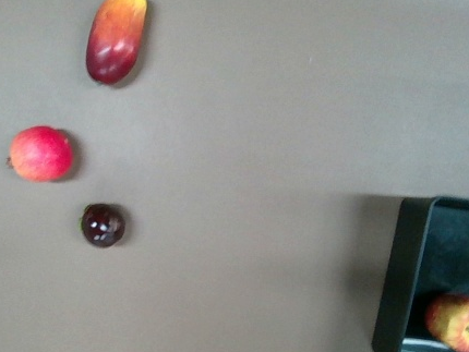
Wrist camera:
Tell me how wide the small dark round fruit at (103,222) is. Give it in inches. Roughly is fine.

2 in

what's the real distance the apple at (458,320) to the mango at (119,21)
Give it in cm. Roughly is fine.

55 cm

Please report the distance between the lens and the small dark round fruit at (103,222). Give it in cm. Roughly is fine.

56 cm

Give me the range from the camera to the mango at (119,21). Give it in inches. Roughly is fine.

20 in

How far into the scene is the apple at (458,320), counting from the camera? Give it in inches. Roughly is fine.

20 in

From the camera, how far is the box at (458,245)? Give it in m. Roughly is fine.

0.56 m

